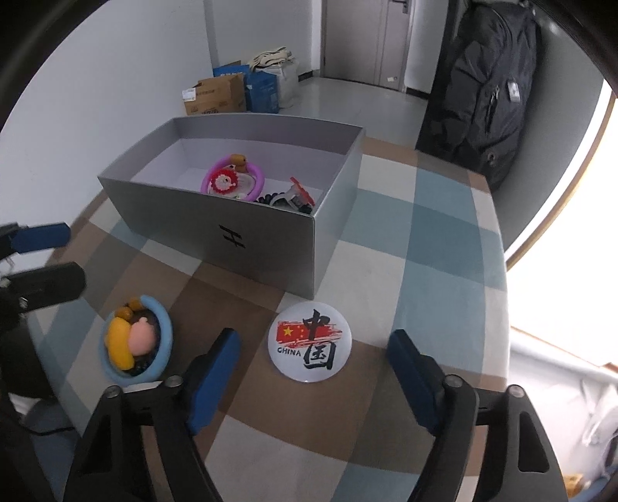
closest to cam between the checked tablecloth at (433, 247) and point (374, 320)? point (374, 320)
